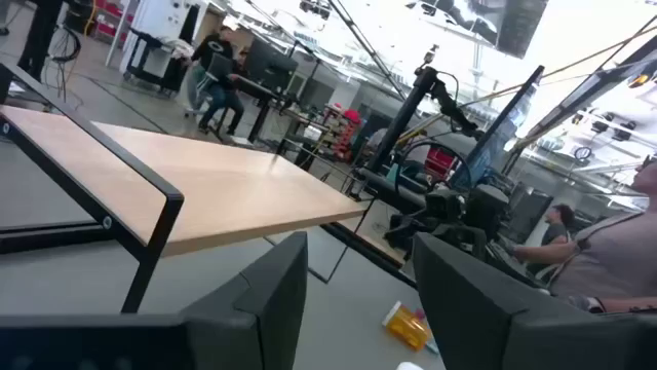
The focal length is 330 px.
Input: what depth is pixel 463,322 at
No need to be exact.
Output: Looks like 3 inches.
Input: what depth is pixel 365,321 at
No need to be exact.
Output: Looks like 17 inches.
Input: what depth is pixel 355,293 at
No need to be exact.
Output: Looks like 19 inches.
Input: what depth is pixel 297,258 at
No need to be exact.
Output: Looks like 3 inches.
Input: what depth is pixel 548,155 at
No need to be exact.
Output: Looks like 148 inches.
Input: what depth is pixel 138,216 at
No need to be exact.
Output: Looks like 9 inches.
